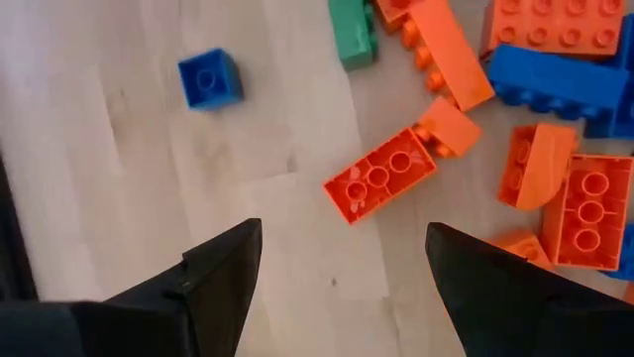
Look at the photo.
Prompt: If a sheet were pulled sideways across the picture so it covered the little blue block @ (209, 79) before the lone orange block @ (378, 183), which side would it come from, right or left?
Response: Left.

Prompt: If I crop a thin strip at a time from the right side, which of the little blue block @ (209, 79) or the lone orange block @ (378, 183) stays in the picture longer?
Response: The little blue block.

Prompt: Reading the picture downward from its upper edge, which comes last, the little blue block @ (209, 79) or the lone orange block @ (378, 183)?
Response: The lone orange block.

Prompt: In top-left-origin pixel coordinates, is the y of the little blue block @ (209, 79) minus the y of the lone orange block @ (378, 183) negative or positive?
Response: Negative.

